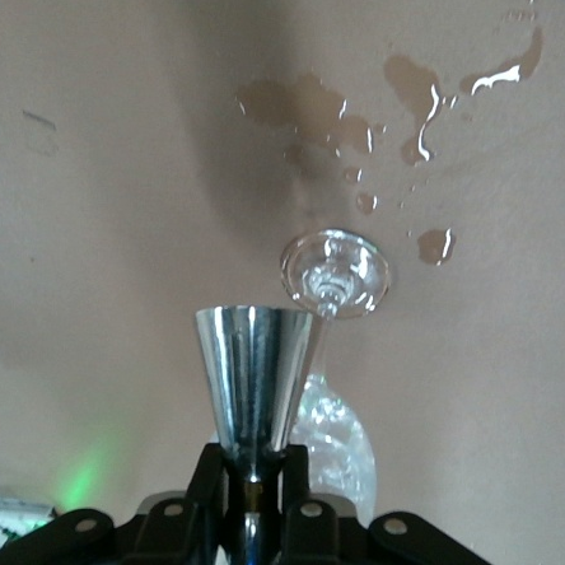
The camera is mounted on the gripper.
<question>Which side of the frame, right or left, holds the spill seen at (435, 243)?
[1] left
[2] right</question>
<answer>2</answer>
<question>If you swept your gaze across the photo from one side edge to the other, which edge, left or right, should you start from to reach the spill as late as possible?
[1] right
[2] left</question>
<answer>2</answer>
